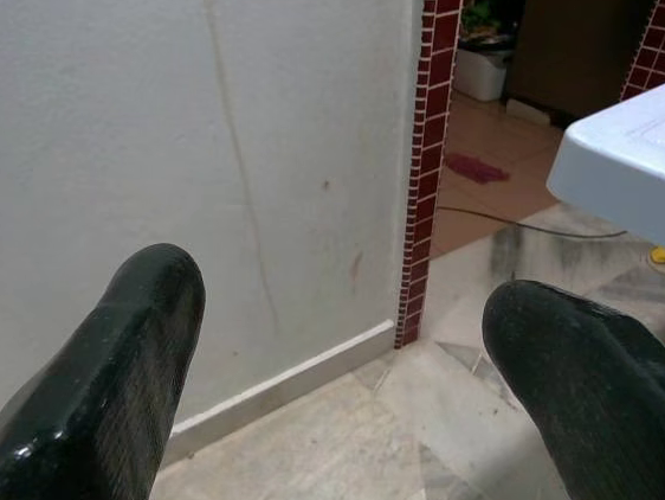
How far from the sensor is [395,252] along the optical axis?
35.97 inches

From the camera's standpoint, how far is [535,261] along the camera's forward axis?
1.284 meters

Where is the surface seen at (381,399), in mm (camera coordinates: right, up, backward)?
(99, -304, -971)

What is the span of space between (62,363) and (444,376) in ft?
3.335

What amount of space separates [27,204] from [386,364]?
74.8 centimetres

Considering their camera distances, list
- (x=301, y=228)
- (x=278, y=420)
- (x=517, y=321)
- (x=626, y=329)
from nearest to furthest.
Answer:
(x=626, y=329), (x=517, y=321), (x=301, y=228), (x=278, y=420)

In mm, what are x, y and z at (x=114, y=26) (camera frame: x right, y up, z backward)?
(-222, 227, -485)

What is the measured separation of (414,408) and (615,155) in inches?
30.05

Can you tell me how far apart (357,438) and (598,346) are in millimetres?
901

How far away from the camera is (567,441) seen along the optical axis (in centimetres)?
7.8

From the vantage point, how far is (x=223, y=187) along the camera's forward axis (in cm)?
64.9

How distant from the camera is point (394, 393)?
3.216ft

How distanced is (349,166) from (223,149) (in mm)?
213

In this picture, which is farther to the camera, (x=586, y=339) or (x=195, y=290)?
(x=195, y=290)

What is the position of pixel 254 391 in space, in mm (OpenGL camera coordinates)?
(-147, -267, -900)

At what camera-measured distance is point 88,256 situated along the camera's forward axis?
59.3cm

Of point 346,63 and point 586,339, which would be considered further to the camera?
point 346,63

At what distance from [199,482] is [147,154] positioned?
602 millimetres

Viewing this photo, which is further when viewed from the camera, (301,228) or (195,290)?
(301,228)

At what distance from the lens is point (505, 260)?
4.238 feet

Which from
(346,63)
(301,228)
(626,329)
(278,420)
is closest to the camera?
(626,329)

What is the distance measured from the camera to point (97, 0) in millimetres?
467

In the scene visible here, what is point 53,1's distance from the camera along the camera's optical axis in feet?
1.474
